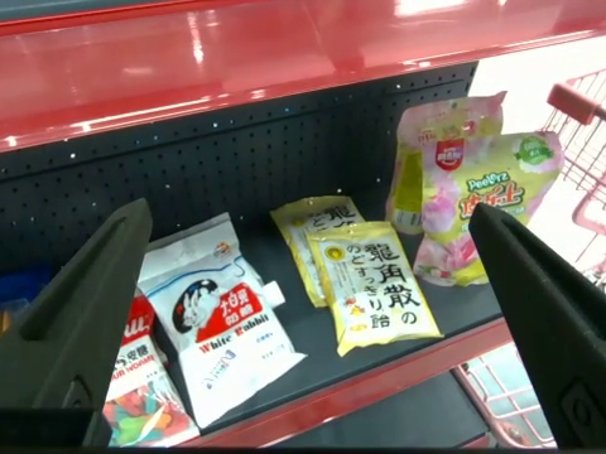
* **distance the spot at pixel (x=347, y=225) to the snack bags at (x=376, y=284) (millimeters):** 119
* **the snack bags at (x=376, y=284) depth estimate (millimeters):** 546
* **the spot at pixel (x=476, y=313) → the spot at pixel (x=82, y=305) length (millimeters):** 554
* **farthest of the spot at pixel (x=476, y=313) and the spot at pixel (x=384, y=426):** spot at pixel (x=384, y=426)
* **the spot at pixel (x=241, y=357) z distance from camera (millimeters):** 467
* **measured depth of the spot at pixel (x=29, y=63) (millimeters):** 137
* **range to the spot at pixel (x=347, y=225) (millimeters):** 631
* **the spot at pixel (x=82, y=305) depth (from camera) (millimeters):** 84
